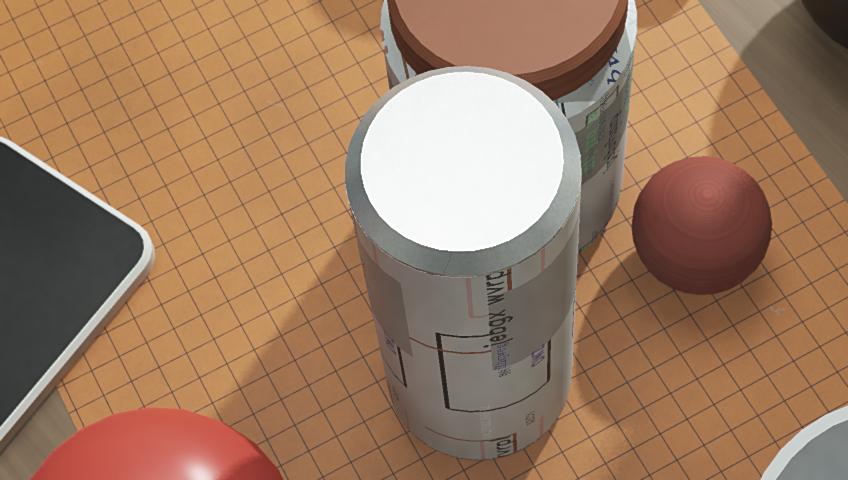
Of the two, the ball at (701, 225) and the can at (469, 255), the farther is the ball.
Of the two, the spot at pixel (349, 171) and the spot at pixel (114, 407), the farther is the spot at pixel (114, 407).
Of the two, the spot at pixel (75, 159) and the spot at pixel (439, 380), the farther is the spot at pixel (75, 159).
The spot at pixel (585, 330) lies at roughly 20.4 inches from the camera.
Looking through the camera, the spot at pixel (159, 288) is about 21.0 inches away.
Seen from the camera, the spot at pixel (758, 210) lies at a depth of 19.5 inches.
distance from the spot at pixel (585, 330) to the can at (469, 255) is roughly 5.6 inches
